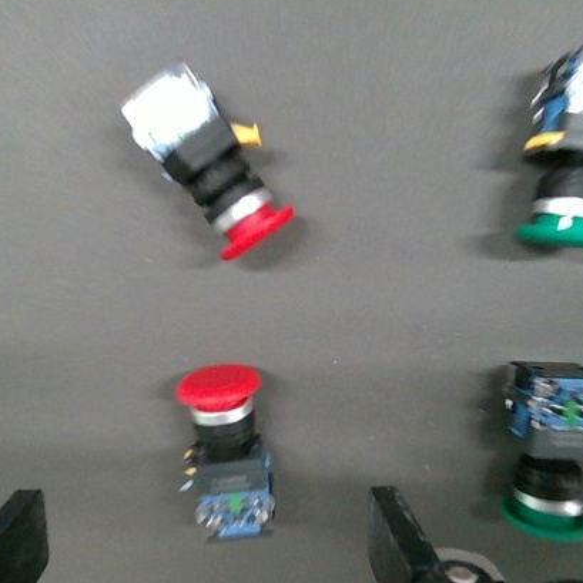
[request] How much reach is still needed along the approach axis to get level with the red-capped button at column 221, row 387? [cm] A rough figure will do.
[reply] 9
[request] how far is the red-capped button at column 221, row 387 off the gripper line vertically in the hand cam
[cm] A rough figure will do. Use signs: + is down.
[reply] -2
